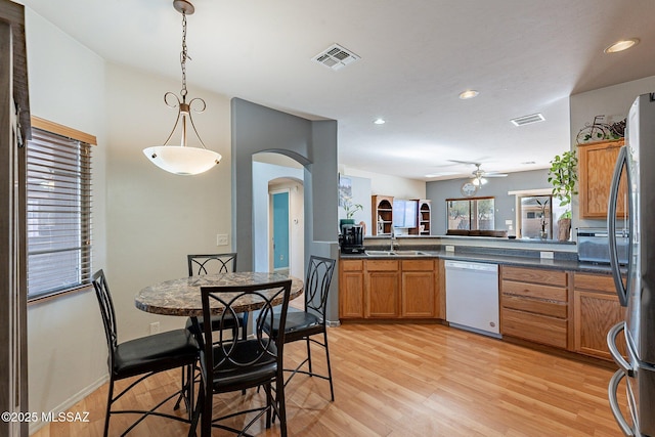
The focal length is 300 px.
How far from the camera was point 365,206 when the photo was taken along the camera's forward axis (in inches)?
306

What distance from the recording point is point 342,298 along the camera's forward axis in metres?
3.80

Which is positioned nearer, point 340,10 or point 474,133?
point 340,10

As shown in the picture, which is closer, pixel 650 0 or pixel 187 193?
pixel 650 0

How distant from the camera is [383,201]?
8281mm

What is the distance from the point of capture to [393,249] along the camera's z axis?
14.2 feet

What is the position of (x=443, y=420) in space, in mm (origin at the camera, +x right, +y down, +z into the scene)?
(755, 1311, 1948)

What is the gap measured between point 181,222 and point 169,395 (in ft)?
4.72

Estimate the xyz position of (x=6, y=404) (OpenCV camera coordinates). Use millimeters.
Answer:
(-672, 390, 628)

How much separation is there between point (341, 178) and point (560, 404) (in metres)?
5.50

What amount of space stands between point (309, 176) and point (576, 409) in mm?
3267

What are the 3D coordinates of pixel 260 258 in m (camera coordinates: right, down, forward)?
(-1.15, 0.68, 5.14)

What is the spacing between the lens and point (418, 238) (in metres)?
4.35

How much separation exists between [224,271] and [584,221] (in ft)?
12.0

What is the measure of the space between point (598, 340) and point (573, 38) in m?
2.47

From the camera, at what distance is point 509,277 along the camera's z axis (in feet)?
10.3

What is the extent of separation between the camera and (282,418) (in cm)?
159

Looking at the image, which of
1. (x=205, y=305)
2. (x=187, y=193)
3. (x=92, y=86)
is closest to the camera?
(x=205, y=305)

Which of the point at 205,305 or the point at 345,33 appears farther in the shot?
the point at 345,33

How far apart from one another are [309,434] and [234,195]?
2.21 m

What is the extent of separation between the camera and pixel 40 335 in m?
1.93

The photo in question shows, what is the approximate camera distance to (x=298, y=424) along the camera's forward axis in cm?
190

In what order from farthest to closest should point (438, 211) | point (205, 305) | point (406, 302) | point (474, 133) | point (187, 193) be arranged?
point (438, 211) > point (474, 133) > point (406, 302) > point (187, 193) > point (205, 305)
